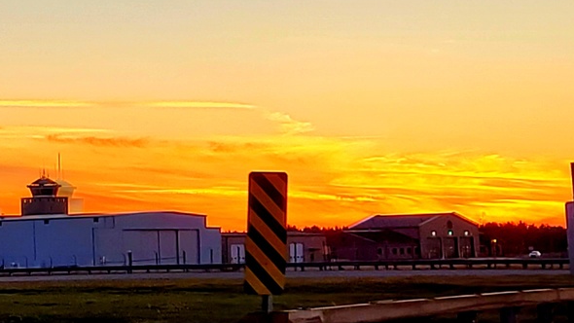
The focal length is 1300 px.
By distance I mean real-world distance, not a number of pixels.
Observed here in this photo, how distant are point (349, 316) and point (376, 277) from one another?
185 feet

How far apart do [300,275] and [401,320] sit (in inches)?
2437

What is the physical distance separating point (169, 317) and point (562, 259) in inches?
1883

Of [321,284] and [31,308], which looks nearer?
[31,308]

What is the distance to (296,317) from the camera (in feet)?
32.2

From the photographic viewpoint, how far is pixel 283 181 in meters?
11.0

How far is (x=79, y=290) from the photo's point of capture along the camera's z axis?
5754 centimetres

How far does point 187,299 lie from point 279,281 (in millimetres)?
32221

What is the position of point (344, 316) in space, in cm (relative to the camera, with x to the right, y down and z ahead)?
(46, 124, 1038)

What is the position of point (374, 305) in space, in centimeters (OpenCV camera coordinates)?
(71, 118, 1063)

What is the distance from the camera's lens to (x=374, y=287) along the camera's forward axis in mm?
51564

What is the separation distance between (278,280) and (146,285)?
51.7 meters

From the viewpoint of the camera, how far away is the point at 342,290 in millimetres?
49897

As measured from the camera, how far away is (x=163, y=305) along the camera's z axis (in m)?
38.2

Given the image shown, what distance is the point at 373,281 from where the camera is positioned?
5912cm

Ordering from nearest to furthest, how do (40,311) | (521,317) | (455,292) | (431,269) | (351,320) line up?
(351,320), (521,317), (40,311), (455,292), (431,269)

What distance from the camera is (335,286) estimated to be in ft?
178

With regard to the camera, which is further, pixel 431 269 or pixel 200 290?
pixel 431 269

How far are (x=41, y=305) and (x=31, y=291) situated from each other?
17.6 m

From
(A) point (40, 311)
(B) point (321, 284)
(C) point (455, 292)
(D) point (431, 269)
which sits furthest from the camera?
(D) point (431, 269)

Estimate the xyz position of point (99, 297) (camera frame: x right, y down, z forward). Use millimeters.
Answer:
(-6871, 4982, 47543)

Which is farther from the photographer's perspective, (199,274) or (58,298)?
(199,274)

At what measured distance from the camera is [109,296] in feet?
159
